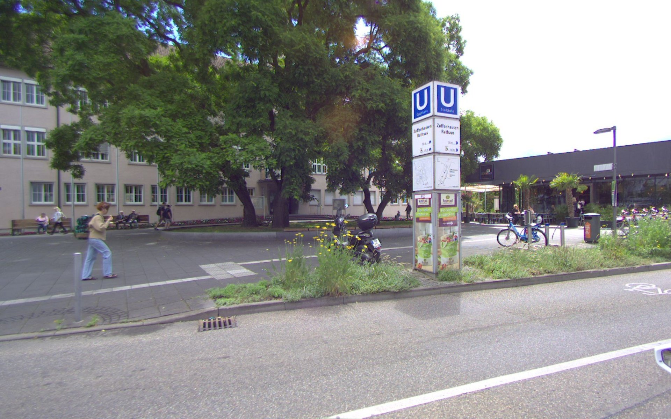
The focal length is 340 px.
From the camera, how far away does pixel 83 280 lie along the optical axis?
23.5 feet

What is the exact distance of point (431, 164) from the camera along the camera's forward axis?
7262mm

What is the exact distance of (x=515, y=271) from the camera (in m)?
7.52

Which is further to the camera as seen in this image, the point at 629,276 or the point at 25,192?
the point at 25,192

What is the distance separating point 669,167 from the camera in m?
20.3

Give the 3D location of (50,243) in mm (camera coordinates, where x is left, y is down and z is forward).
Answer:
(10991, 1170, 13152)

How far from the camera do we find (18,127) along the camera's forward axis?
24369 millimetres

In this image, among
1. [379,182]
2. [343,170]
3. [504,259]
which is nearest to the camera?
[504,259]

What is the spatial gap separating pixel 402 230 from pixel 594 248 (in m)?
7.65

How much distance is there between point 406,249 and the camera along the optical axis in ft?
36.3

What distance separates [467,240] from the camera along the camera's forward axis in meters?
13.5

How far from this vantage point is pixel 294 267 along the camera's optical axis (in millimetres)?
6421

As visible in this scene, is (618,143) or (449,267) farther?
(618,143)

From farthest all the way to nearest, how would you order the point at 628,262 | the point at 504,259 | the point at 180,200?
1. the point at 180,200
2. the point at 628,262
3. the point at 504,259

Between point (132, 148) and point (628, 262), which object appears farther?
point (132, 148)

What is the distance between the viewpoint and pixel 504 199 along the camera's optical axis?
2867cm

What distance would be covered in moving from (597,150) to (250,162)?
65.9 ft

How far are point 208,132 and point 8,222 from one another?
72.9 ft

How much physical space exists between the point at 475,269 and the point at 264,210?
93.1ft

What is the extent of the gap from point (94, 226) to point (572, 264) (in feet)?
35.6

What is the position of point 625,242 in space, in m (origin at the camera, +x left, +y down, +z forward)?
(-9.51, 0.96, 11.39)

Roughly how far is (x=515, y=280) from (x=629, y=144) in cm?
1756

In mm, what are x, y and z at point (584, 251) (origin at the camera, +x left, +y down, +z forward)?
(-7032, 1095, 9816)
